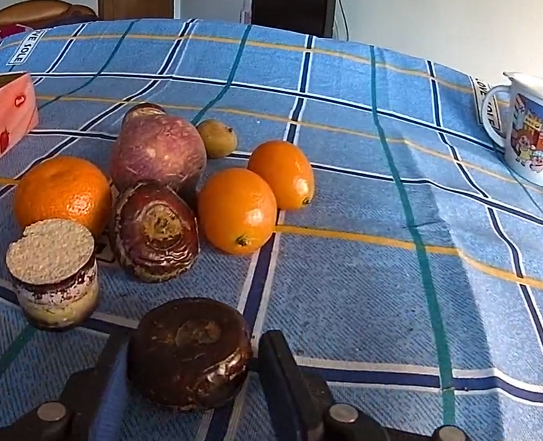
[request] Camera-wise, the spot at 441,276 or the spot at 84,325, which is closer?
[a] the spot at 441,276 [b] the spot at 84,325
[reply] b
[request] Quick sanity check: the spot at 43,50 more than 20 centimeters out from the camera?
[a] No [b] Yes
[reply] b
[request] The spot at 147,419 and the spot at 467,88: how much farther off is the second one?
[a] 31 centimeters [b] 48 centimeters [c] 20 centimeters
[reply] a
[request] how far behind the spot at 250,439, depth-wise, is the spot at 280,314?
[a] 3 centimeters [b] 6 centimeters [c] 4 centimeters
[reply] c
